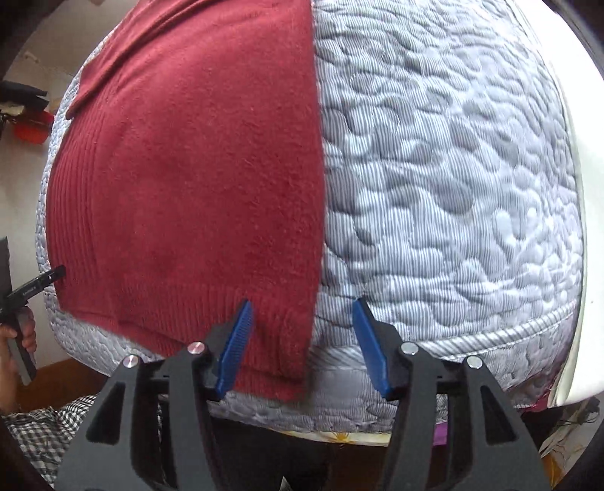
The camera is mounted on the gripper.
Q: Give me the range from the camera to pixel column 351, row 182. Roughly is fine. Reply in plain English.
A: Somewhere near 0.15 meters.
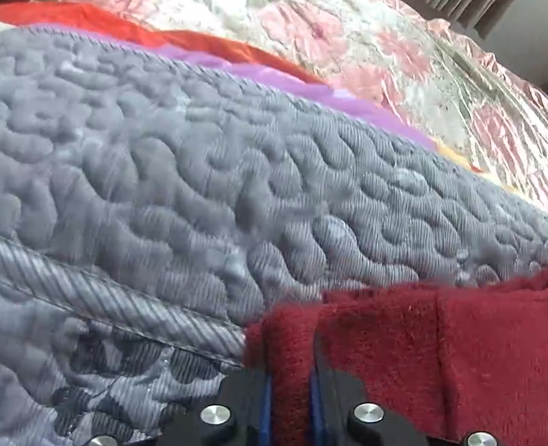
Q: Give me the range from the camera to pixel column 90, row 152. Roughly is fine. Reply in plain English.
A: Somewhere near 0.15 meters.
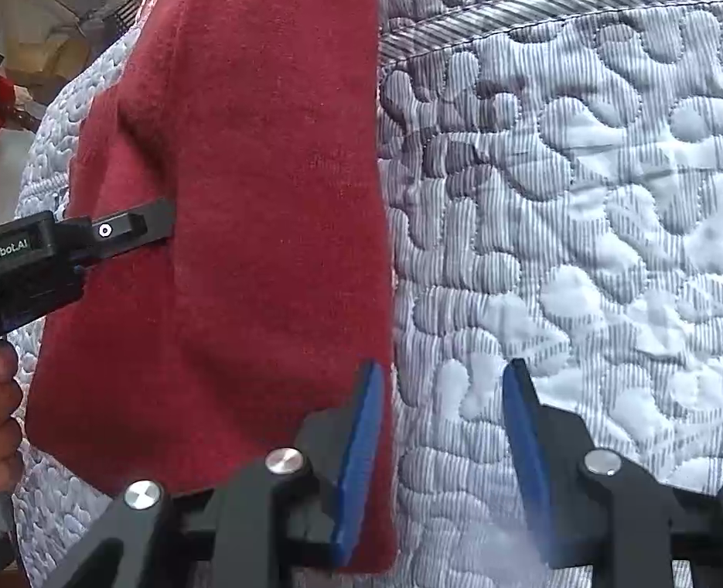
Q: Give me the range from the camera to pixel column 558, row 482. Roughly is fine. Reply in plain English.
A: Somewhere near 0.07 meters.
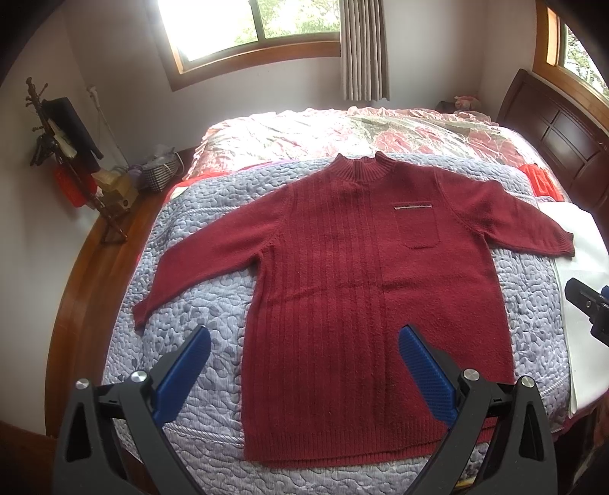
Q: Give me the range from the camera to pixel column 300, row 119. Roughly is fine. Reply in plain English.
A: Somewhere near 1.16 meters.
